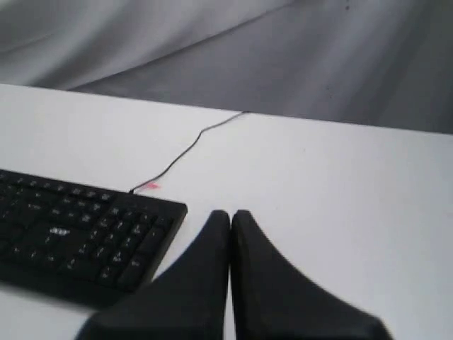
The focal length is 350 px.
Approach-axis distance from fingertips to the keyboard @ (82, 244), please. Tell me briefly.
=> About 18.5 cm.
Where is the keyboard left-right relative to the gripper fingers, and how far? Tell me briefly.
=> Probably 13.6 cm to the left.
